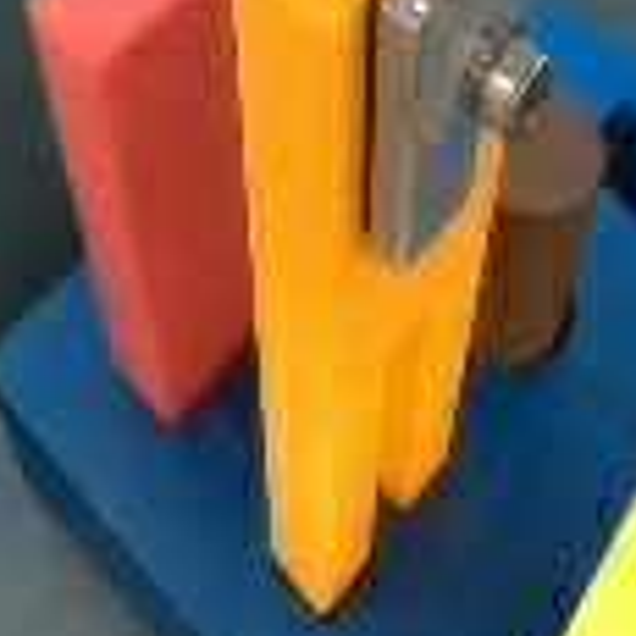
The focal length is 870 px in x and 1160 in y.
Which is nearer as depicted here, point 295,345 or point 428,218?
point 428,218

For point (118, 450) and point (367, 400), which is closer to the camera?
point (367, 400)

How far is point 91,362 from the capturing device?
0.864 feet

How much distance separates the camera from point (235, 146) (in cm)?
22.0

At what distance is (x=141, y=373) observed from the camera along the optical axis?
24.7cm

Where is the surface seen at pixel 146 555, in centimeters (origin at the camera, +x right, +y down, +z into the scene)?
(-4.6, 4.8, 23.3)

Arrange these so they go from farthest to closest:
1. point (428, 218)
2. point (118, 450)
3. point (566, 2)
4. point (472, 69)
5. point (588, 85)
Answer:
point (566, 2)
point (588, 85)
point (118, 450)
point (428, 218)
point (472, 69)

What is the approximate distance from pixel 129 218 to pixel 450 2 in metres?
0.109

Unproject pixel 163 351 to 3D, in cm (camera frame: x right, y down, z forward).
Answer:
(-4.2, 0.7, 23.3)

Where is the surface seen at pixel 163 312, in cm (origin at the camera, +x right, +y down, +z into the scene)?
(-4.1, -0.1, 22.6)

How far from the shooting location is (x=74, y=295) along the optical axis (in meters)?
0.277

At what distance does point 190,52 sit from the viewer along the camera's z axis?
0.193 meters

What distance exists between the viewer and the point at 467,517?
23.6 centimetres

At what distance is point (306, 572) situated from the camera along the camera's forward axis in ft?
0.704

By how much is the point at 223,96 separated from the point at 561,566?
0.127 meters

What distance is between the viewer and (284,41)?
124 mm

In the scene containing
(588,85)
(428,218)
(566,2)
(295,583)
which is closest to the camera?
(428,218)

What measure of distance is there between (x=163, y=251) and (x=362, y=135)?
0.314 feet

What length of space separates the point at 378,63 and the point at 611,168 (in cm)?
22.6

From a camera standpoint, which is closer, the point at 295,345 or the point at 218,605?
the point at 295,345

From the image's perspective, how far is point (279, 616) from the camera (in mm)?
223

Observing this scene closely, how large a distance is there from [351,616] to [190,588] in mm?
43

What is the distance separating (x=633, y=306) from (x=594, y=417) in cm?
3.6
